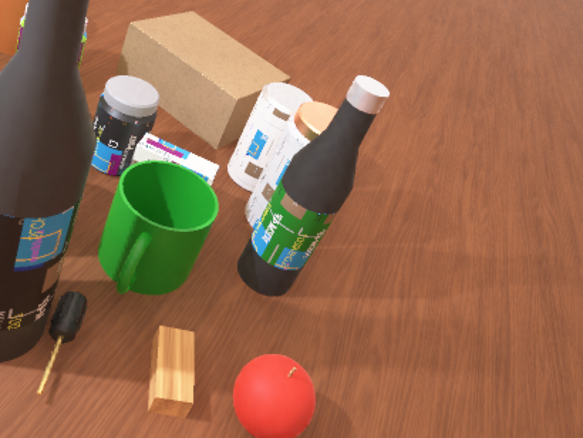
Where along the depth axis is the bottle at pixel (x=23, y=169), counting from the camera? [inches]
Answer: about 12.1 inches
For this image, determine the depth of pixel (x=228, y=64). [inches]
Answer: about 29.2 inches
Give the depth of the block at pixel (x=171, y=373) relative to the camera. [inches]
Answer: about 17.9 inches
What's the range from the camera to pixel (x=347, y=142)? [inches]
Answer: about 19.3 inches
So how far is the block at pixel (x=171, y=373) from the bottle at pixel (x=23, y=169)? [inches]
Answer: about 8.4 inches
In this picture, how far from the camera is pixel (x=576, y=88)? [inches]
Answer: about 64.5 inches
